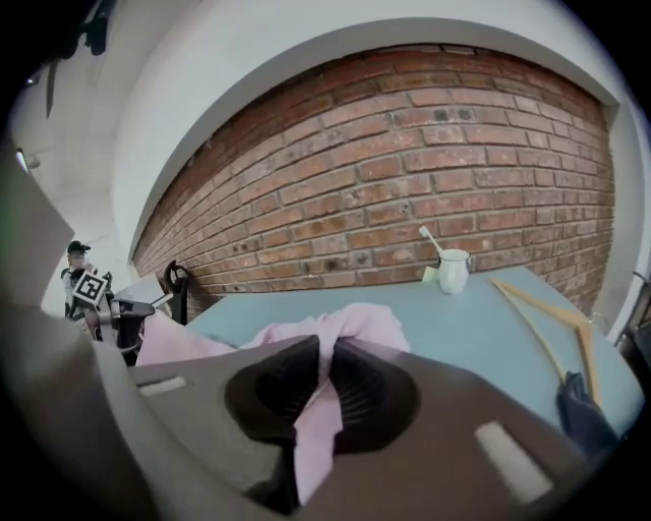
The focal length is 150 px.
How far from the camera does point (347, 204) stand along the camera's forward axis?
399mm

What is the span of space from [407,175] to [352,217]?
17.9 centimetres

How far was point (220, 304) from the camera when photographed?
60.2cm

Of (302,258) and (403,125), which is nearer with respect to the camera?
(403,125)

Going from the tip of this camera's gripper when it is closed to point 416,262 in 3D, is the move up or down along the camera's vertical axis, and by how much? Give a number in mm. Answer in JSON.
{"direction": "up", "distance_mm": 48}

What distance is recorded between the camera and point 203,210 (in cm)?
57.6

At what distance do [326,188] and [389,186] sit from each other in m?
0.168

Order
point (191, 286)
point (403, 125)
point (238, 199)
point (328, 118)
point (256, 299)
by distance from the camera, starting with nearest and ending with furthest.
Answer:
point (403, 125)
point (328, 118)
point (238, 199)
point (256, 299)
point (191, 286)

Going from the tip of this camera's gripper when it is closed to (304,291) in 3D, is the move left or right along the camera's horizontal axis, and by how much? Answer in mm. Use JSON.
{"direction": "left", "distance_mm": 74}

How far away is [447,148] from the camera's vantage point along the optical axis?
27.1 centimetres

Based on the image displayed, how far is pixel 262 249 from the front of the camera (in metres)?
0.542

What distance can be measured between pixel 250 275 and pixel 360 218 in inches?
19.44

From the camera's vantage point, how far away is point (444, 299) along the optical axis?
30.4 cm

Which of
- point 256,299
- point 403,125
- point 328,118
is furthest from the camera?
point 256,299

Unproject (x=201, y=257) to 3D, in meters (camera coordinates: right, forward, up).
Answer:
(-0.677, 0.697, 0.012)

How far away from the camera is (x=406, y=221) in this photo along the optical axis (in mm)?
369

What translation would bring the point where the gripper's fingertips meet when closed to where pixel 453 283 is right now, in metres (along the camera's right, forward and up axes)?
(0.288, 0.178, 0.001)

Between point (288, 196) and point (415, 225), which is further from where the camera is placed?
point (288, 196)

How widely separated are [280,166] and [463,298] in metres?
0.605

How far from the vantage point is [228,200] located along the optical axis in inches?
20.30

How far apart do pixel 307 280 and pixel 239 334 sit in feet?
0.894

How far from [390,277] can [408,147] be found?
355mm

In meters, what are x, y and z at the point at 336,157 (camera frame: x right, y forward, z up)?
(0.024, 0.363, 0.274)

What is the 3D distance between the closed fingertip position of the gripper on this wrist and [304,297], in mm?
405

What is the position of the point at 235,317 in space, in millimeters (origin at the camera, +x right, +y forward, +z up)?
(-316, 467, -200)

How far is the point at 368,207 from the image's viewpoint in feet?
1.268

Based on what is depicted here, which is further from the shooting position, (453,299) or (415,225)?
(415,225)
